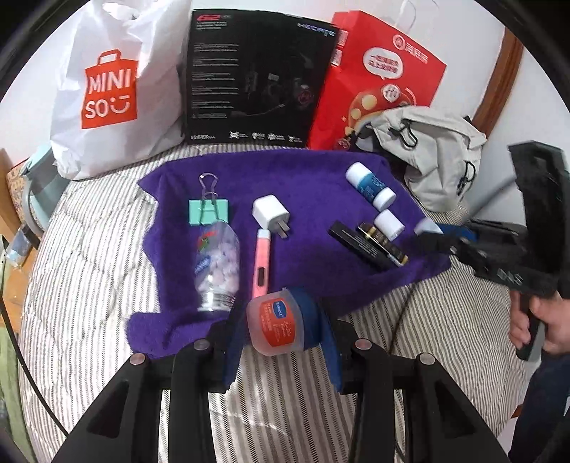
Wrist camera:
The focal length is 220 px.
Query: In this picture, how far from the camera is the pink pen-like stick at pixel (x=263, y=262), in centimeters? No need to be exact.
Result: 19 cm
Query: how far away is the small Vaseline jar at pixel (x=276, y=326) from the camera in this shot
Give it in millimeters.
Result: 101 mm
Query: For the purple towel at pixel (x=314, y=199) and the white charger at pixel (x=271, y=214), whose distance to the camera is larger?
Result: The purple towel
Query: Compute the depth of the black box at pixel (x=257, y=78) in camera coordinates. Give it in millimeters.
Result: 247 mm
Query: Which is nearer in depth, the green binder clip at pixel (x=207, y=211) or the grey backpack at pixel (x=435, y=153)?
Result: The green binder clip
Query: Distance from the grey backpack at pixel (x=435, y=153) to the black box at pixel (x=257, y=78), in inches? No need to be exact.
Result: 12 in
